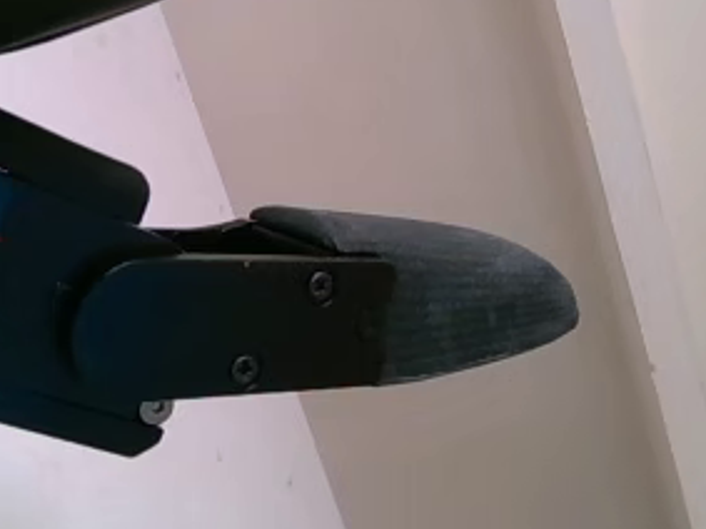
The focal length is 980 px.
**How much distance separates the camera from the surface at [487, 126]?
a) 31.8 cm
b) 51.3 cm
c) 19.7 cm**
b

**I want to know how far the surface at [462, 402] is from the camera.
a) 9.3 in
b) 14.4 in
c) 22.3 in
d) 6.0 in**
c

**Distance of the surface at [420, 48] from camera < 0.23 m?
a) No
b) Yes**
a

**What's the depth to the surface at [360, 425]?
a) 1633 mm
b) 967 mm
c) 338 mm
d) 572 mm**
d

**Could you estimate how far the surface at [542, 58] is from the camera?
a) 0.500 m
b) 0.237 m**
a

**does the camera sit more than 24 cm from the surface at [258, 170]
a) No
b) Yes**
b

